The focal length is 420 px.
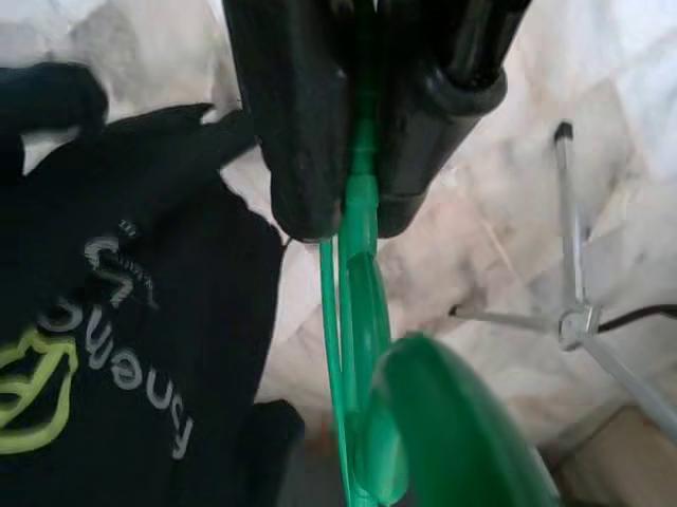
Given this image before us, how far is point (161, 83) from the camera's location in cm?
74.7

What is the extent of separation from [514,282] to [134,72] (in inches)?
35.17

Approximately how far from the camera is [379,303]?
0.249ft

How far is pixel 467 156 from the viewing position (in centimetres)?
82.1

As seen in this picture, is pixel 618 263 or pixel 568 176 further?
pixel 618 263

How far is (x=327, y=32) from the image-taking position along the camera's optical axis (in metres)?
0.067

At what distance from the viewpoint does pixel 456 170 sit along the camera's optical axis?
0.835m

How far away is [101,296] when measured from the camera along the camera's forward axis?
299 mm

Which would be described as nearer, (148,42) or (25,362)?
(25,362)

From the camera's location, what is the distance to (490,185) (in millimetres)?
853

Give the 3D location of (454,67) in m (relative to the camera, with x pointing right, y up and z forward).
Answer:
(0.018, 0.029, 0.064)

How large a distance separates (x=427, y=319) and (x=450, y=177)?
36.8cm

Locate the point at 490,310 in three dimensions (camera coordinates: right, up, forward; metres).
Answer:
(0.368, -0.124, 1.023)

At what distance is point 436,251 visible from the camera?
36.85 inches

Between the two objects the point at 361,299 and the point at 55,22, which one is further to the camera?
the point at 55,22

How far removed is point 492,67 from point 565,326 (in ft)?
2.297

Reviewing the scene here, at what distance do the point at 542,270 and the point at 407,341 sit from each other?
3.327 ft
